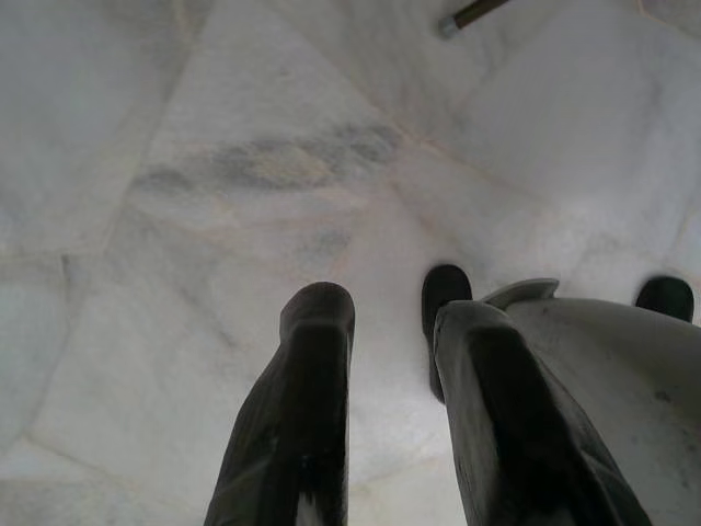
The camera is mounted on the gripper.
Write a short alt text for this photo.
Two dark gripper fingers point over a pale, veined stone floor, with a pale curved object at the right.

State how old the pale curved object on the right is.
Can't tell its age from the photo.

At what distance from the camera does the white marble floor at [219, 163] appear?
63.5 cm.

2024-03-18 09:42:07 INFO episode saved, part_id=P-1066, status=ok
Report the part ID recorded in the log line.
The part ID recorded is P-1066.

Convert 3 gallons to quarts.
12 quarts

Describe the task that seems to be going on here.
The gripper is held open above the floor, but no clear task can be made out.

